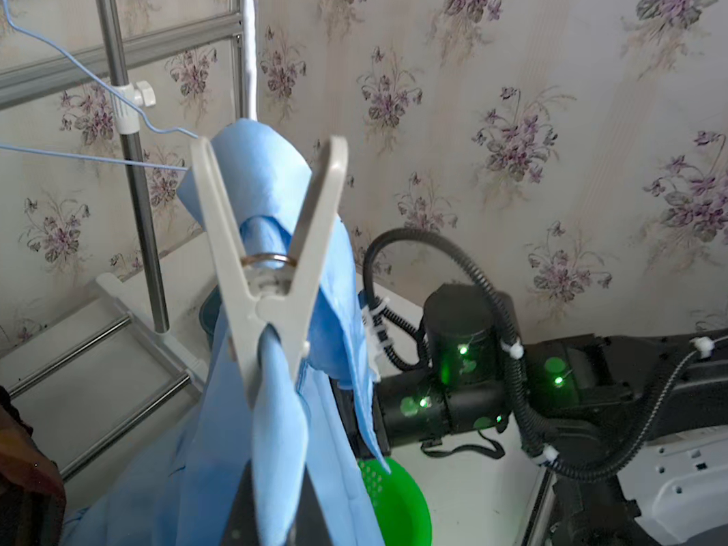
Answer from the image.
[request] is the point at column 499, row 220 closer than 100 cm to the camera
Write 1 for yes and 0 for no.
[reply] 1
